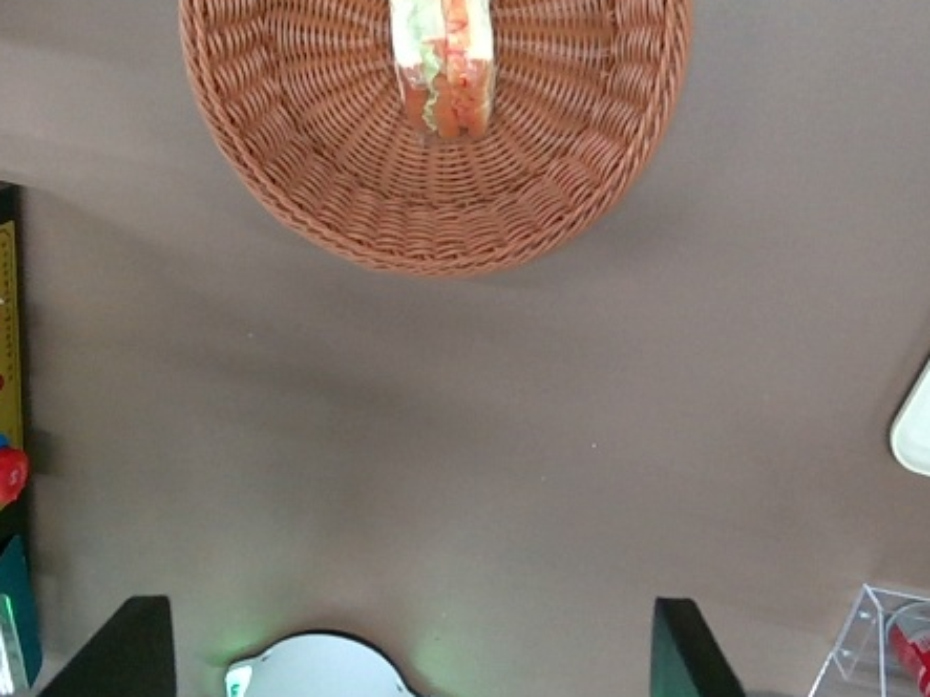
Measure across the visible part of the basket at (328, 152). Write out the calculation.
Real size ≈ 29.1 cm
Edges: (185, 54), (687, 54)
Size in pixels = 687 - 185 = 502 px
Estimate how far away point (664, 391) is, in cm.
60.9
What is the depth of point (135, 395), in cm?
63.9
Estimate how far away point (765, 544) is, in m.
0.660
